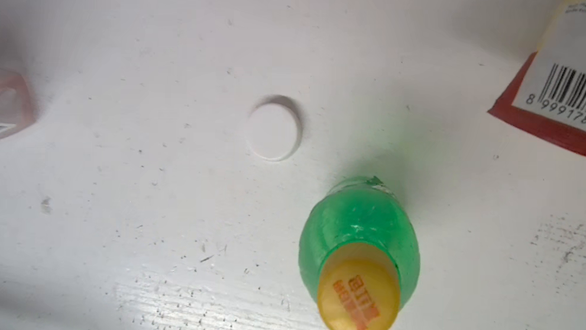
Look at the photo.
1. The wide white plastic screw cap seen at <274, 124> vs the orange-yellow cap seen at <357, 290>, which is nearer the lens?
That would be the orange-yellow cap.
2. Quick check: width of the wide white plastic screw cap seen at <274, 124>? No need to be exact.
Probably around 41 mm.
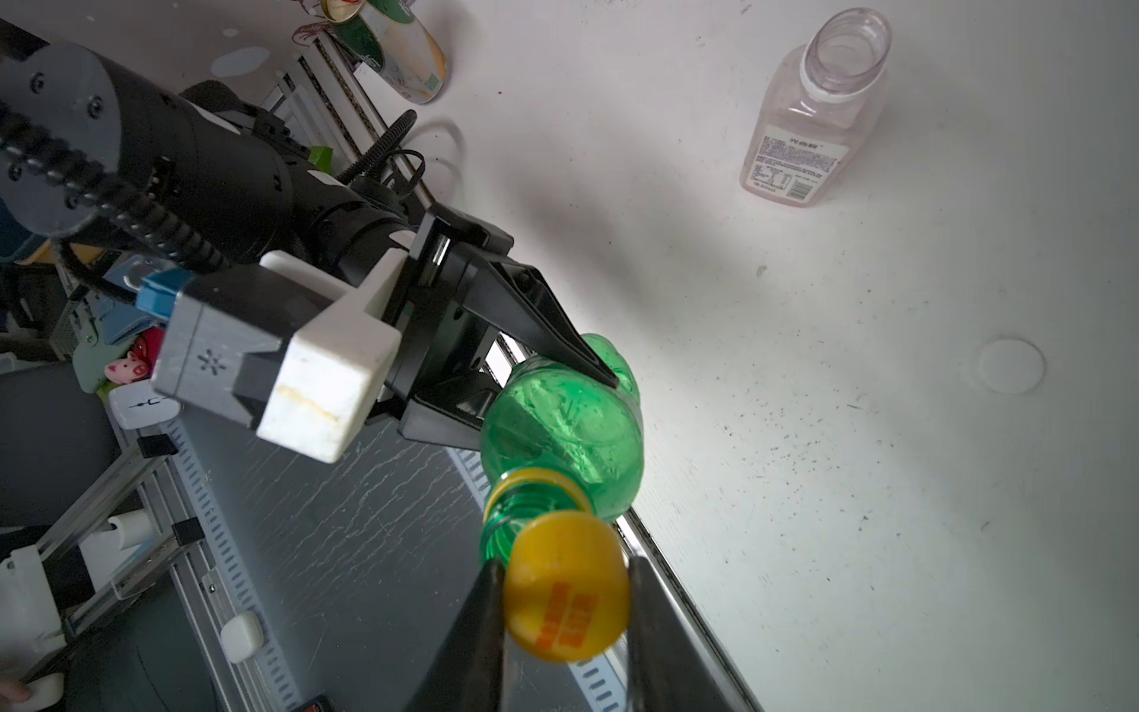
3. The yellow cap seen at <567, 574> vs the green bottle seen at <563, 438>, which is nearer the lens?
That would be the yellow cap.
4. Quick check: width of the yellow cap seen at <567, 574>? No need to be exact.
Probably around 26 mm.
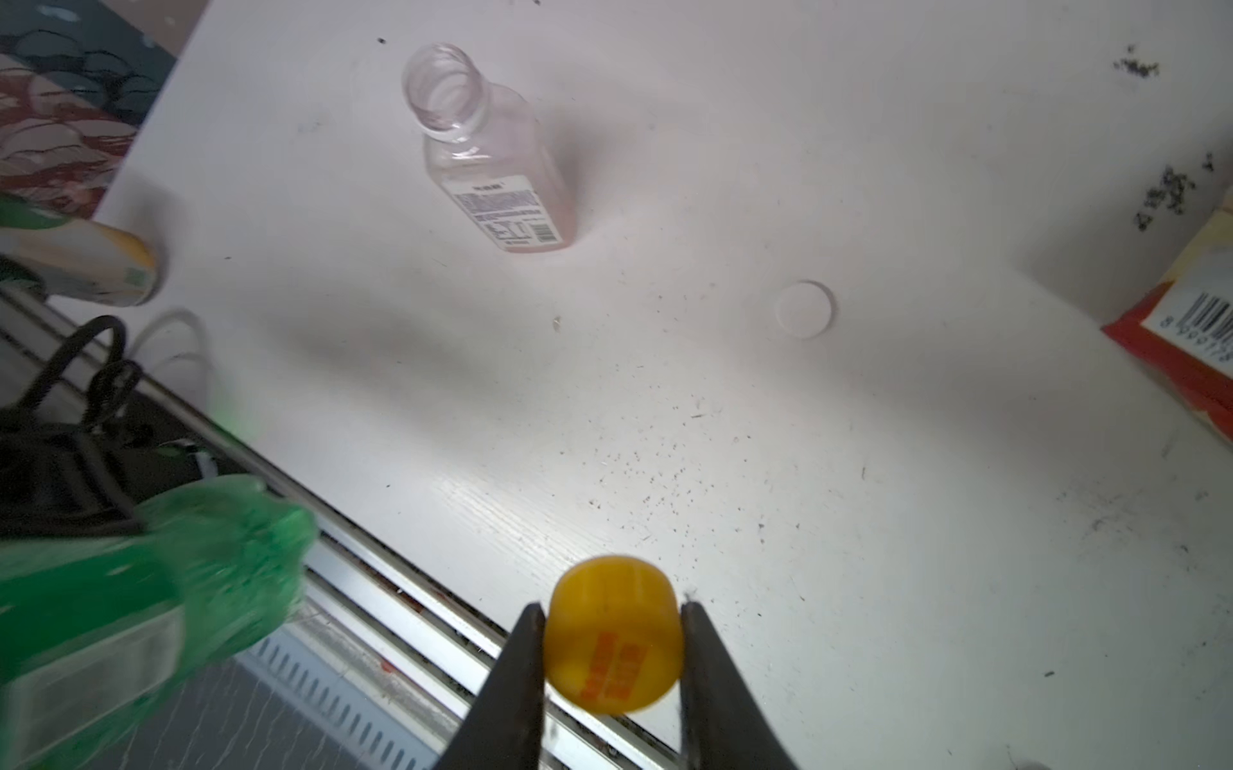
5. The bottle seen at <490, 164> vs the yellow cap, which is nearer the lens?
That would be the yellow cap.
6. Quick check: width of the bottle seen at <490, 164>? No need to be exact.
Probably around 68 mm.
